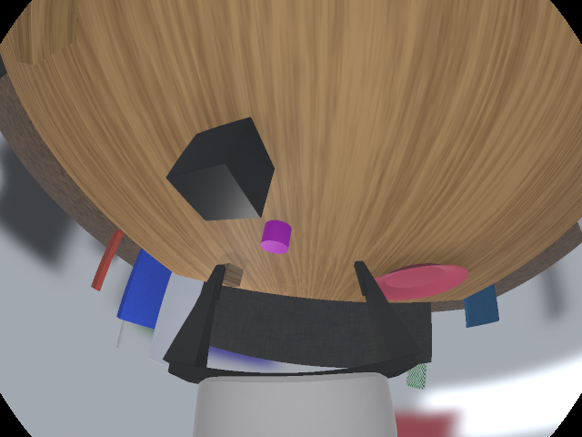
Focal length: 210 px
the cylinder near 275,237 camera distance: 20.2 cm
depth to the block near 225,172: 10.0 cm
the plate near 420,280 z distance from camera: 30.1 cm
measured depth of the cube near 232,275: 34.2 cm
